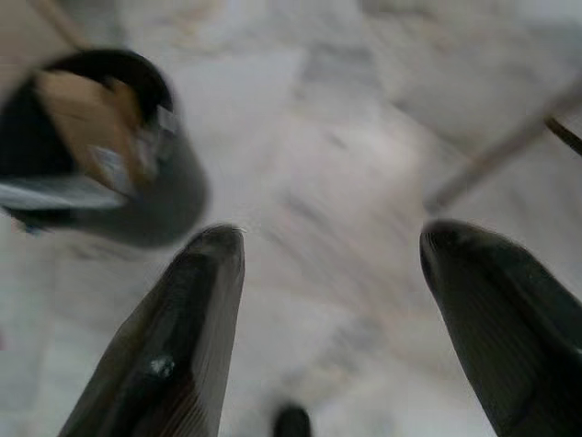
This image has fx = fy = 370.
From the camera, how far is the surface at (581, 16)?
Around 82.4 cm.
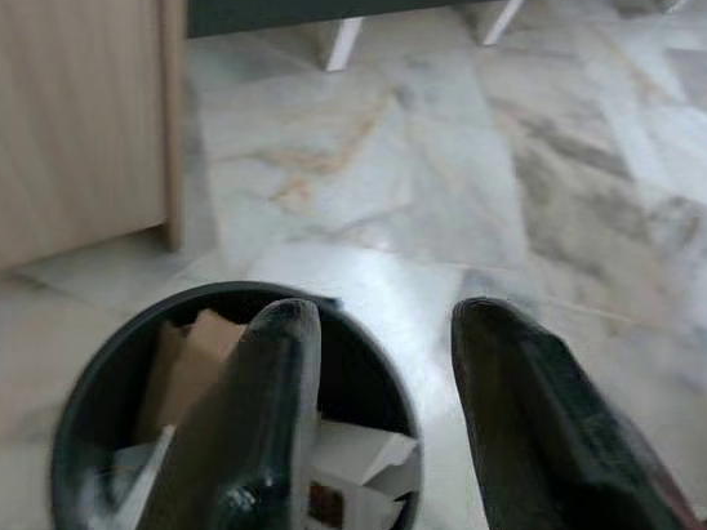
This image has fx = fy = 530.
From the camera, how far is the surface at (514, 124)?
Around 107.4 cm.
